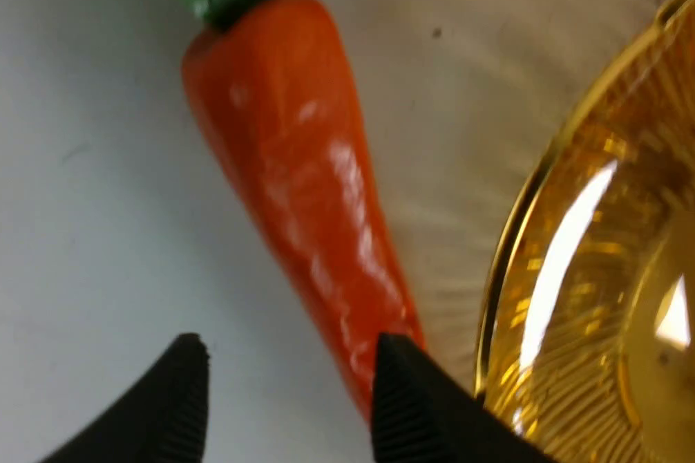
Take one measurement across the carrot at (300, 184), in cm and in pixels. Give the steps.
Real span ~ 3.2 cm
Edge pixels: (242, 200), (370, 165)
Span in the image = sqrt((370 - 242)**2 + (200 - 165)**2) = 133 px
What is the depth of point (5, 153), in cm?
16.4
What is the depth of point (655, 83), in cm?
17.4
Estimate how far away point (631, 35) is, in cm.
18.6
